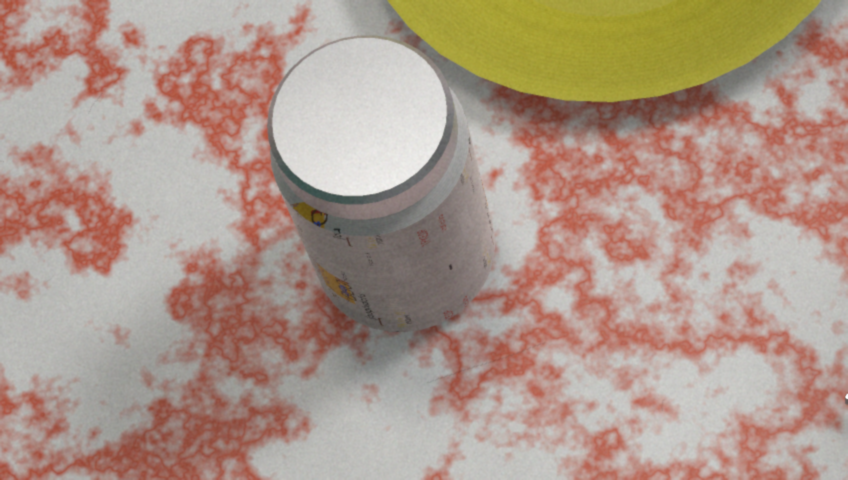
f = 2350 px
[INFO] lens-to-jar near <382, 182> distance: 27.8 inches
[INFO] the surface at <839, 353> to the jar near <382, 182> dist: 6.9 inches
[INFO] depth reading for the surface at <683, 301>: 31.3 inches
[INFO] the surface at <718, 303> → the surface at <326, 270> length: 5.3 inches
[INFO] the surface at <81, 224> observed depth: 32.9 inches
